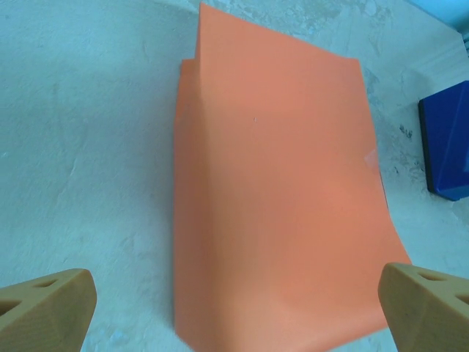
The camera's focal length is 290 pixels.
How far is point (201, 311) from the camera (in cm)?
15.2
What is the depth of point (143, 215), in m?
0.197
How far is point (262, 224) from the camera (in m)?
0.155
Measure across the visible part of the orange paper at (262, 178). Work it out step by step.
Real size ~ 15.3 cm
Edge pixels: (174, 178), (379, 178)
Apparent size = 379 - 174 = 205 px
